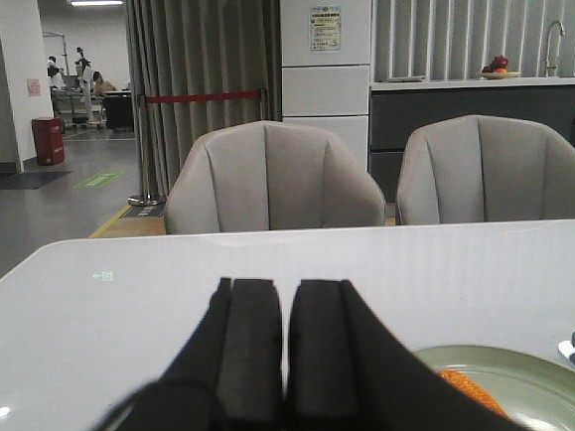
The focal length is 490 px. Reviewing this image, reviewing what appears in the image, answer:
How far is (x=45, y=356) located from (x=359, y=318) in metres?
0.517

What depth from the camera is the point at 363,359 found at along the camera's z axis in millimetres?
80

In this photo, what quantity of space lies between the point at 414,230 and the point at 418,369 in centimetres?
82.4

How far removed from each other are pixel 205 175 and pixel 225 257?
1.220 feet

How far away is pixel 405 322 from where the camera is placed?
1.850ft

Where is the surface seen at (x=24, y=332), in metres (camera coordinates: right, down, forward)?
(-0.299, 0.132, 0.562)

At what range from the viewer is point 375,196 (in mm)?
1080

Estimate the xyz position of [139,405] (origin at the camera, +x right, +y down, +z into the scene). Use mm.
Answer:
(-21, 27, 70)

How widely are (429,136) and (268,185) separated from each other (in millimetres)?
411

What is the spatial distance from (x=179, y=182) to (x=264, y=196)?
21.3cm

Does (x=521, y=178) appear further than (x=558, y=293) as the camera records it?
Yes

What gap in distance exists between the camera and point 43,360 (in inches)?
20.01

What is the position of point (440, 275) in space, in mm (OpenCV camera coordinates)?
(213, 83, 684)

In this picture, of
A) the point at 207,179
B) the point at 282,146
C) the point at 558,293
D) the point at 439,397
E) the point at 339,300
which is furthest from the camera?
the point at 282,146

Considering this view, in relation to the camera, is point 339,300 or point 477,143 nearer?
point 339,300

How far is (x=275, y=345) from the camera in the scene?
3.53 inches

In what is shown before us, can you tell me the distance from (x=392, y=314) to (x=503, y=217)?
0.738 metres

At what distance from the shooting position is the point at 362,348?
0.273ft

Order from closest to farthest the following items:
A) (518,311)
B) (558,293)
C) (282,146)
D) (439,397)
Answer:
1. (439,397)
2. (518,311)
3. (558,293)
4. (282,146)

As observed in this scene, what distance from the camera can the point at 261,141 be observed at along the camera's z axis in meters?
1.175

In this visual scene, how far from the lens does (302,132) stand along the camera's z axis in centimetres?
117.8

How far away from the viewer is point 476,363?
1.489 feet

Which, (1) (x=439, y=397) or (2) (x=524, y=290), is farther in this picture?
(2) (x=524, y=290)
